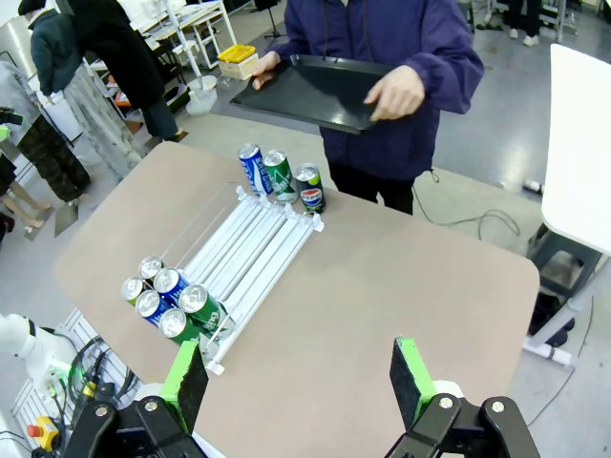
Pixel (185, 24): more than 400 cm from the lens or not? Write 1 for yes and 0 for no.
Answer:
0
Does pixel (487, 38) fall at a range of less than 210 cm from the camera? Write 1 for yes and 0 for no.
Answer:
0
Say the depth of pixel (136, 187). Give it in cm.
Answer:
about 99 cm
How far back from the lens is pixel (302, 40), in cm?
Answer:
about 81 cm
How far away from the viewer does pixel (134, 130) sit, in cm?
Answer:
about 294 cm
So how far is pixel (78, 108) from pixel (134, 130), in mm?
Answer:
about 1177 mm
